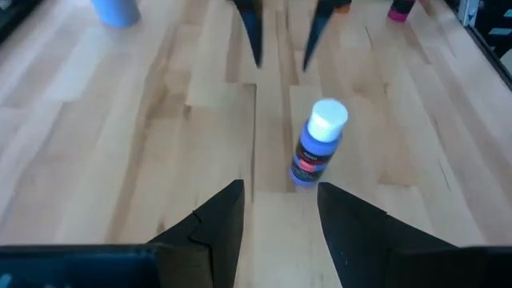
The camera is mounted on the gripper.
Does the bottle at pixel (318, 144) appear on the right-hand side relative to the gripper? True or false? true
What is the projected distance from the fingertips to the bottle at pixel (318, 144) along the approach direction? Measure in millimeters. Number only. 97
